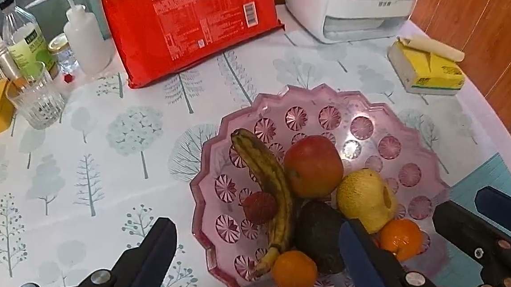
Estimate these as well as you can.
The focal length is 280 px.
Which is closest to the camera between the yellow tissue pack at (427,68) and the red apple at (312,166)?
the red apple
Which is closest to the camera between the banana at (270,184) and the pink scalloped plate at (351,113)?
the banana
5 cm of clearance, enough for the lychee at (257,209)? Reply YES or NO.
YES
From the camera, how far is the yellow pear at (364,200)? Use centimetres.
24.7 cm
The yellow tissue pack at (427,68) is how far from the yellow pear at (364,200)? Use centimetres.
31.0 cm
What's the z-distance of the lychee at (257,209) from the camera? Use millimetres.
262 mm
